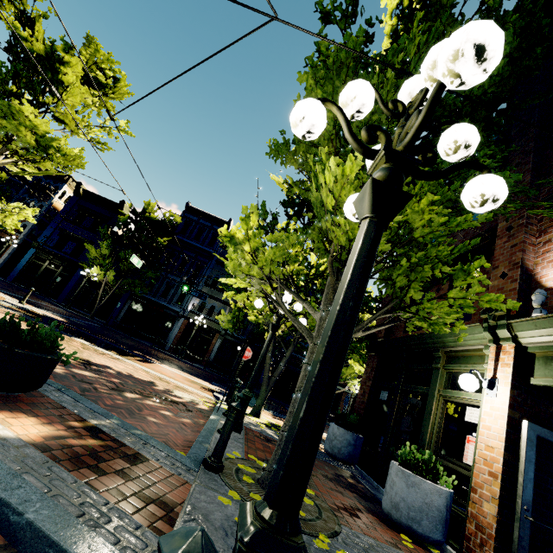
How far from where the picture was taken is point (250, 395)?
6539 mm

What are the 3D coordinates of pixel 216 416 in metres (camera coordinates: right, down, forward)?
(-1.52, 3.53, 6.99)

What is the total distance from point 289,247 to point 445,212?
6328 mm

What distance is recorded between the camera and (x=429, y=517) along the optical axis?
4406 mm

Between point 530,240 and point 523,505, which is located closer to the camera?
point 523,505

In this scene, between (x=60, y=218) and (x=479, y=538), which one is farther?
(x=60, y=218)

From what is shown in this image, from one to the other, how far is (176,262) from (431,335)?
1016 inches

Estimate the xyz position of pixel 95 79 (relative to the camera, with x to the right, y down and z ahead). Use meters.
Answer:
(-6.81, -7.39, 10.40)

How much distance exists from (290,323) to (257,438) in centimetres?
540

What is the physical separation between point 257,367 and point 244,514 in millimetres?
5822

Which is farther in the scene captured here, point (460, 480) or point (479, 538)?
point (460, 480)

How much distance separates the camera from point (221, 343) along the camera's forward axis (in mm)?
26109

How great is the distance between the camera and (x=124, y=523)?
2104mm

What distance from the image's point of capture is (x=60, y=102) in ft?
30.2

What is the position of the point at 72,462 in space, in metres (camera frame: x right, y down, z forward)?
(-1.94, 1.77, 2.62)

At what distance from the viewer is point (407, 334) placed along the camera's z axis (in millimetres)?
8594

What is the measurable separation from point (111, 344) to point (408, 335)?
12933 millimetres

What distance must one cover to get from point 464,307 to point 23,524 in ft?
15.4

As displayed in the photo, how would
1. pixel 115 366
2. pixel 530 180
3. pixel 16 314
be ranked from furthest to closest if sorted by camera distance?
pixel 16 314 > pixel 115 366 > pixel 530 180

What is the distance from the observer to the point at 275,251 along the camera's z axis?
4.59 m

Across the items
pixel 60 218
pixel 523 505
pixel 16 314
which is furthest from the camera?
pixel 60 218

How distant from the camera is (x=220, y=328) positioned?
1037 inches

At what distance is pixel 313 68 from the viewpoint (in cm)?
425
